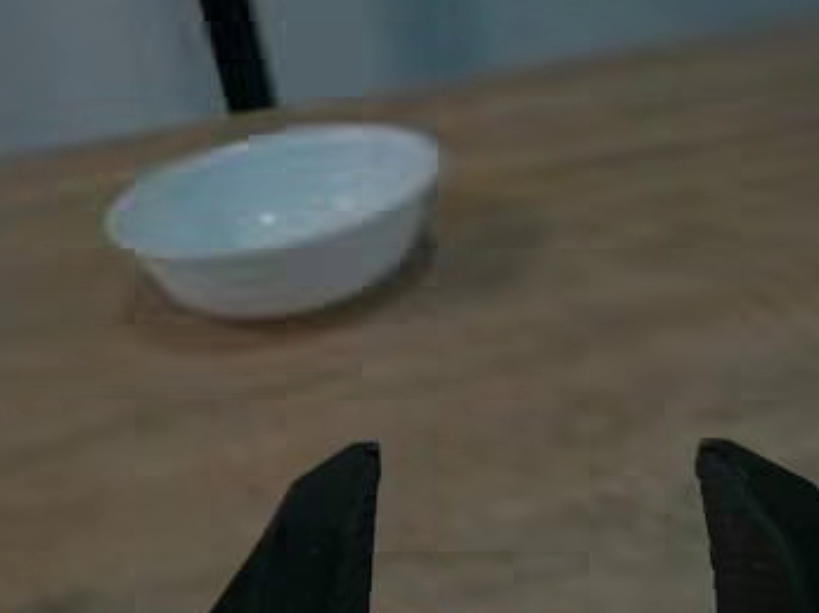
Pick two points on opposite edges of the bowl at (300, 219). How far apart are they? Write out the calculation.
True size ≈ 12.6 cm
Opposite edges: (135, 255), (431, 191)
Size in the image = sqrt((431 - 135)^2 + (255 - 191)^2) = 303 px
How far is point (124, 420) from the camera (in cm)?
34.9
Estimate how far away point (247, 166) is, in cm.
47.4
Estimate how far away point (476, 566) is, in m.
0.25
